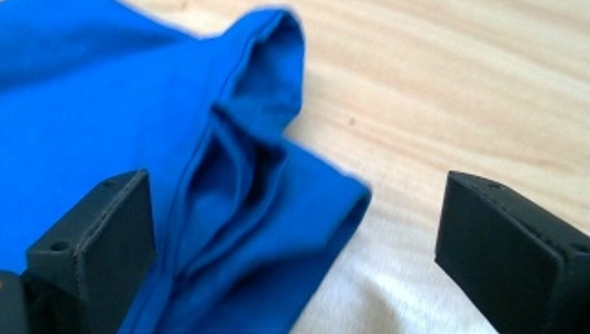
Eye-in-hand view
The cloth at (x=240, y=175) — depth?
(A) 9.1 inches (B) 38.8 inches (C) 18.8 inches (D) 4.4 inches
D
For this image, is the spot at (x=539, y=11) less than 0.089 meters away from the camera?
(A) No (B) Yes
A
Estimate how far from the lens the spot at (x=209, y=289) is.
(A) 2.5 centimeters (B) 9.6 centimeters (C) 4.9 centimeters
B
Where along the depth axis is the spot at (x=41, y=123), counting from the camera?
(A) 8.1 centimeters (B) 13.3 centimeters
B
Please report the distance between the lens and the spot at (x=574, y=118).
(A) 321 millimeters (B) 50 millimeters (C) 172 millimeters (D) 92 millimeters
C
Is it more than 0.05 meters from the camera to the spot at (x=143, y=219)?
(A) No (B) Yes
B
